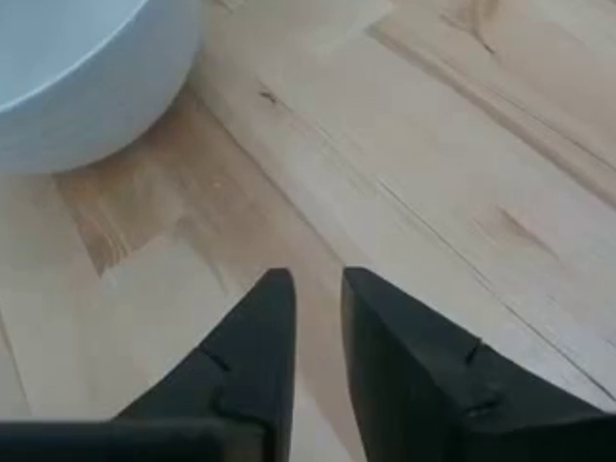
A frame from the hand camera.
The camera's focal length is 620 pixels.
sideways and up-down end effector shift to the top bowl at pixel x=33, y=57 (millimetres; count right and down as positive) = -130, -3
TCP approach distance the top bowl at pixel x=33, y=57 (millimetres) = 233
